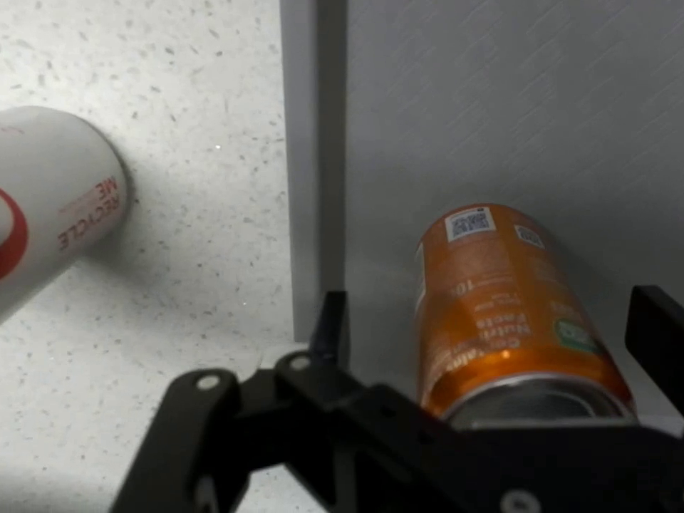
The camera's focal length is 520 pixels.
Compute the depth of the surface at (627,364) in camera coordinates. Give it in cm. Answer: about 23.6 cm
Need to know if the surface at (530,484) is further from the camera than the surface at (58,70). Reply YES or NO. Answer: NO
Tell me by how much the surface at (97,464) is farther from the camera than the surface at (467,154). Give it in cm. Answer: about 10.2 cm
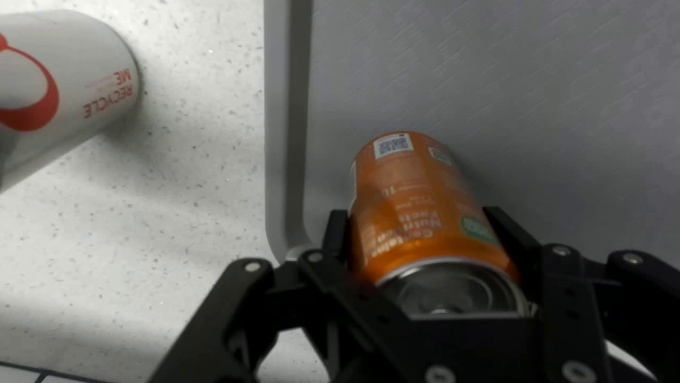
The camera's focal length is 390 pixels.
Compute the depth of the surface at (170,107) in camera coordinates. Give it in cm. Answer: about 21.0 cm
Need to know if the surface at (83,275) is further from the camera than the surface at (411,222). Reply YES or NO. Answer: YES
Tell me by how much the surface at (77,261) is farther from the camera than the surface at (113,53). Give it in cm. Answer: about 8.3 cm
